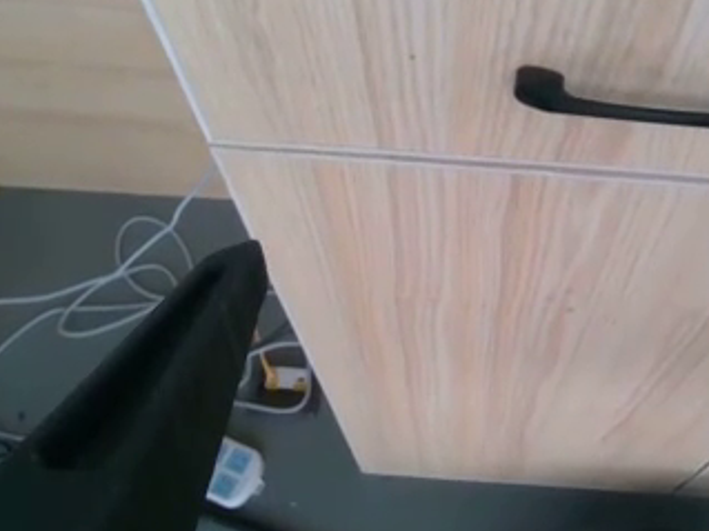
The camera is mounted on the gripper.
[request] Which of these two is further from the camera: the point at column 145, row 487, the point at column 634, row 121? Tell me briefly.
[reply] the point at column 634, row 121
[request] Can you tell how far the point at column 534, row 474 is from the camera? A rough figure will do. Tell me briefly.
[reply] Roughly 894 mm.
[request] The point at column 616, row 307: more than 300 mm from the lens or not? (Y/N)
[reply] Y.
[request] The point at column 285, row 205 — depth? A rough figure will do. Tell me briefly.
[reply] The camera is 440 mm from the point at column 285, row 205.
